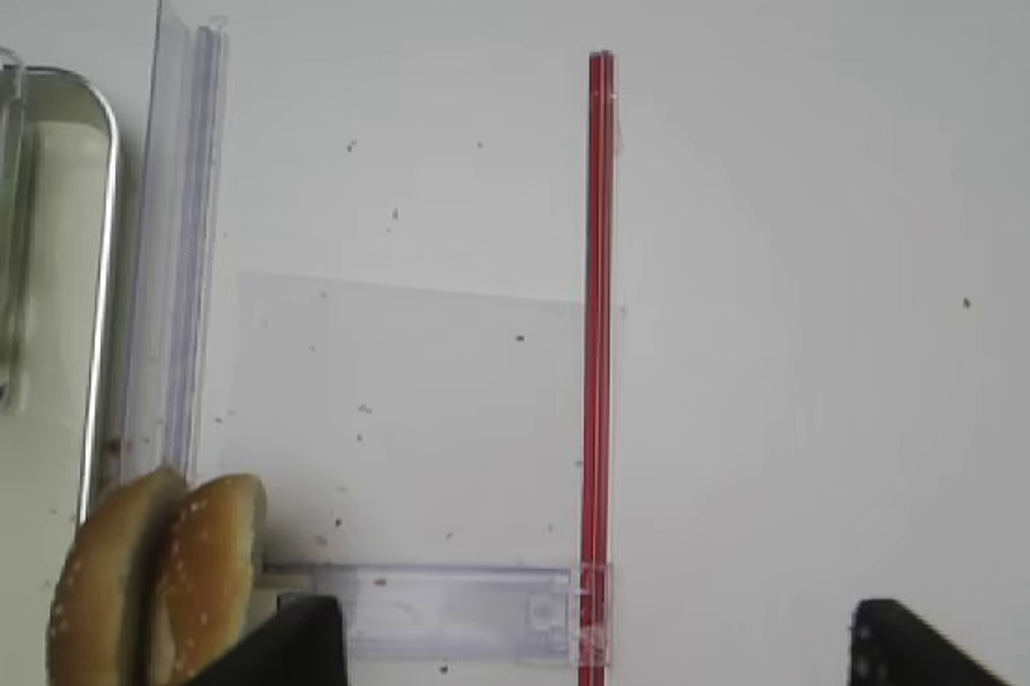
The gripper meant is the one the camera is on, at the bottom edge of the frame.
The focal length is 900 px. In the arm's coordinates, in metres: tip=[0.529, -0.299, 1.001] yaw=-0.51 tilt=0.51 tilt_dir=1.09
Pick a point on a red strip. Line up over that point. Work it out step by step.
Red strip: pixel (601, 162)
Where the gripper would land: (604, 584)
Error right in the image ~ -0.002 m
Error up in the image ~ 0.174 m
Image right, in the arm's axes = (cos(yaw), sin(yaw)) = (cos(-0.51), sin(-0.51)) = (0.873, -0.488)
Image up, in the arm's axes = (-sin(yaw), cos(yaw)) = (0.488, 0.873)
Move = error right * image right + error up * image up = -0.002 * (0.873, -0.488) + 0.174 * (0.488, 0.873) = (0.083, 0.153) m
Goal = tip + move = (0.529, -0.299) + (0.083, 0.153) = (0.612, -0.146) m
Length of the move = sqrt(0.083**2 + 0.153**2) = 0.174 m
Lined up to begin with (within 0.02 m)? 0.174 >= 0.02, so no
